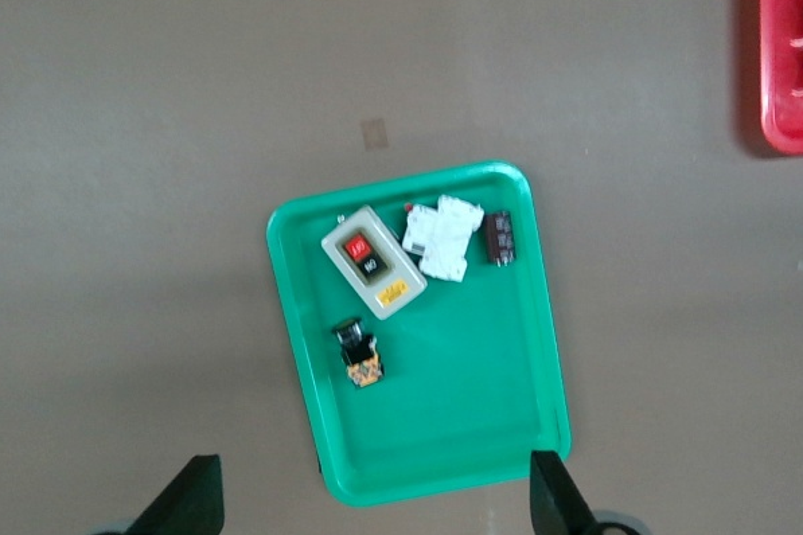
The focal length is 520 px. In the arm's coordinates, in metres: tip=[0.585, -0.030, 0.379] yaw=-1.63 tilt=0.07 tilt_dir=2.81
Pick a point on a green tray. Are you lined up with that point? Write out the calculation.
Green tray: pixel (468, 397)
Spot straight below the gripper: (408, 275)
Error right in the image ≈ 0.062 m
Error up in the image ≈ -0.143 m
Image right, in the arm's axes = (cos(yaw), sin(yaw)) = (cos(-1.63), sin(-1.63)) = (-0.059, -0.998)
Image up, in the arm's axes = (-sin(yaw), cos(yaw)) = (0.998, -0.059)
Move = error right · image right + error up · image up = 0.062 · (-0.059, -0.998) + (-0.143) · (0.998, -0.059) = (-0.146, -0.053) m
Target = tip + move = (0.585, -0.030) + (-0.146, -0.053) = (0.439, -0.083) m
Distance to move = √((-0.146)² + (-0.053)²) = 0.155 m
Lined up (within 0.02 m)? 0.155 ≥ 0.02, so no
